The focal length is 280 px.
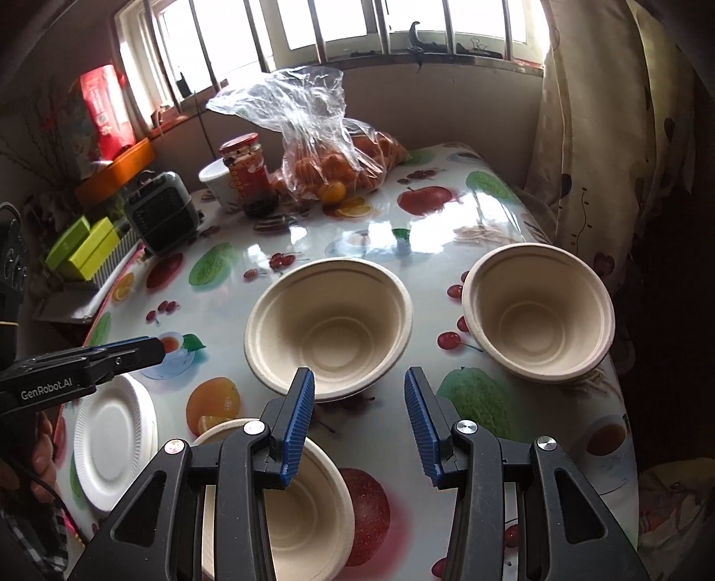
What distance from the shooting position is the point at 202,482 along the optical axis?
0.202 ft

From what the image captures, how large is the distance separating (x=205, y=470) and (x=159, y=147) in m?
0.87

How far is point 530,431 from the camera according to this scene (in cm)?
16.1

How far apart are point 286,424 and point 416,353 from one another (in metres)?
0.16

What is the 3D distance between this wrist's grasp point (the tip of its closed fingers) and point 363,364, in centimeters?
9.5

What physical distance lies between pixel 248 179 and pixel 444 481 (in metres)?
0.43

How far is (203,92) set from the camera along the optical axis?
18.27 inches

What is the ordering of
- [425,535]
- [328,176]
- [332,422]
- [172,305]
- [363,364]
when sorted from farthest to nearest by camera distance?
1. [328,176]
2. [172,305]
3. [363,364]
4. [332,422]
5. [425,535]

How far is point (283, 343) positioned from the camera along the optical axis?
0.760 feet

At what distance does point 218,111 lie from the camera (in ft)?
1.15

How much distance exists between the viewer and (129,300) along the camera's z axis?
35.5 centimetres

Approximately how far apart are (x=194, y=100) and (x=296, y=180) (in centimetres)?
47.9

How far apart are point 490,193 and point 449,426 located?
1.228 feet

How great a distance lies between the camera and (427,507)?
14.8 cm

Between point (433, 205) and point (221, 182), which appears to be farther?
point (221, 182)

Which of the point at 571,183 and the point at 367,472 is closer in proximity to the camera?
the point at 367,472

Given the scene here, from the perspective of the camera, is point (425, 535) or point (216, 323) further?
point (216, 323)

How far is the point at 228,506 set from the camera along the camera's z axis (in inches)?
1.78

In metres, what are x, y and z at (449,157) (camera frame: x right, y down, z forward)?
(0.172, -0.272, 0.441)

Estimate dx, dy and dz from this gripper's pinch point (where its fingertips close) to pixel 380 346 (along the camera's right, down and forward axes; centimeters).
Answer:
(1.9, -0.2, 9.5)

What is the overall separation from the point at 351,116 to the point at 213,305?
486 millimetres

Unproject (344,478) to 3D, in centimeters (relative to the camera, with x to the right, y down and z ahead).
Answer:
(-0.9, 12.7, 17.1)

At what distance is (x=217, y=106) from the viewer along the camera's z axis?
343 millimetres

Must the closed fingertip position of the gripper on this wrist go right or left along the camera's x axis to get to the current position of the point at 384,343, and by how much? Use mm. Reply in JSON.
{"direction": "right", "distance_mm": 21}

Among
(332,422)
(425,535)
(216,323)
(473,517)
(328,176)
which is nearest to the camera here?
(473,517)

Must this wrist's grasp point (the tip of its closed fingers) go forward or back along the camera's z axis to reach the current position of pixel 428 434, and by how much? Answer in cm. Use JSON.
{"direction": "back", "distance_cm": 5.1}

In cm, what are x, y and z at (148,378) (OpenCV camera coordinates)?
(-24.7, 8.9, 24.9)
